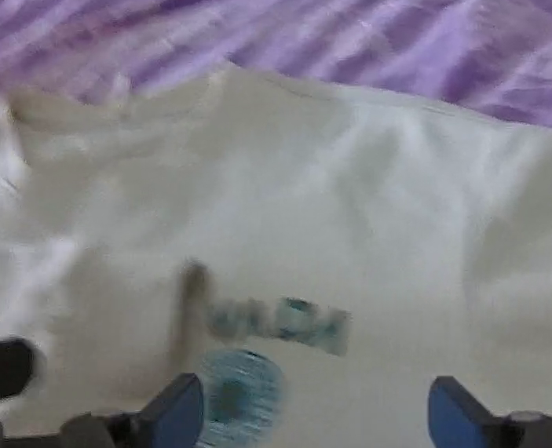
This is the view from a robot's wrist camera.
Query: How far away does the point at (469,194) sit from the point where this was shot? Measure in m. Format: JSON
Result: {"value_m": 0.267}
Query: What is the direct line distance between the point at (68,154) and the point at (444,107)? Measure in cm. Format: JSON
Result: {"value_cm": 22.7}
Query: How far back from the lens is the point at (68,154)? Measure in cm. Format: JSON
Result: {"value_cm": 35.4}
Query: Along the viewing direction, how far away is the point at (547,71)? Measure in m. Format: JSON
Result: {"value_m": 0.324}
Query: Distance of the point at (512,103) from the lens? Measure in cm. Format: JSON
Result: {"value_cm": 31.2}
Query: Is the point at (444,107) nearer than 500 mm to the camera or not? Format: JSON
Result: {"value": true}
